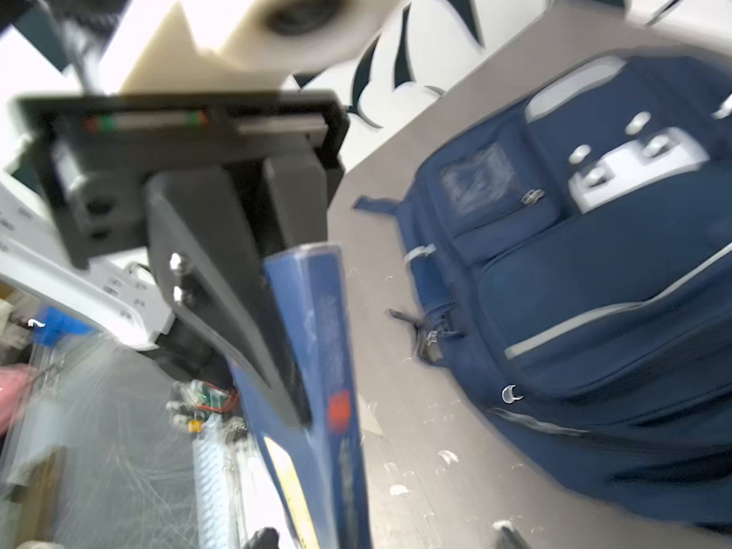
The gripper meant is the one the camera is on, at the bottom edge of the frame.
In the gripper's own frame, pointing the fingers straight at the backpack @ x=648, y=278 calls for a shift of 211 mm right and 23 mm down.
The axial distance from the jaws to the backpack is 228 mm.
